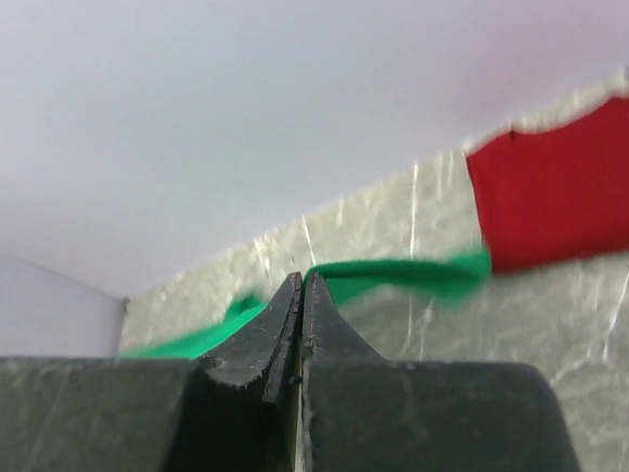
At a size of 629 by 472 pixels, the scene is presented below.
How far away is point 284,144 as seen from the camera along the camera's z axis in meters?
0.701

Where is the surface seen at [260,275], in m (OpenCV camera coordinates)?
(-0.106, 0.078, 0.846)

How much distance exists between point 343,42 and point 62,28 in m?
0.351

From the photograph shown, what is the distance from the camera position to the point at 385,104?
25.46 inches

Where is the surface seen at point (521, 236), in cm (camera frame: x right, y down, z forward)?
(27.5, 0.1, 56.2)

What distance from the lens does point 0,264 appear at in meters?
0.906

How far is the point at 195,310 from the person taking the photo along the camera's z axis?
0.909m

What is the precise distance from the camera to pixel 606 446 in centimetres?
43.7

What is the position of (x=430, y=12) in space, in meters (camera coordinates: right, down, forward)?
(0.146, -0.282, 0.530)

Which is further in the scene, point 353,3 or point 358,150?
point 358,150

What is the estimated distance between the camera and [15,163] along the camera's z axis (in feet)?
2.321

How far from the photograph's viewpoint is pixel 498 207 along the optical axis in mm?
602

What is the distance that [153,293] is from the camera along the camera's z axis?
1029mm

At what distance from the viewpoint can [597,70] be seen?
0.610 meters

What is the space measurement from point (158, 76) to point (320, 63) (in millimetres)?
224

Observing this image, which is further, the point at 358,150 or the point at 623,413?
the point at 358,150

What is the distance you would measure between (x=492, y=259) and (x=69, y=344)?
90.8 cm

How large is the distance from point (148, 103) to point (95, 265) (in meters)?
0.511

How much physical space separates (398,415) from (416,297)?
0.627 meters

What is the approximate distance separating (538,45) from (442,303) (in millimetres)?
382

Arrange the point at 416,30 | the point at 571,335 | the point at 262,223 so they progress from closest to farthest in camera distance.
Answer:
the point at 571,335 → the point at 416,30 → the point at 262,223

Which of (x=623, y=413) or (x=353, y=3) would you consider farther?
(x=353, y=3)

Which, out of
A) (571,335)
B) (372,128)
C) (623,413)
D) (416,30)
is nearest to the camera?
(623,413)
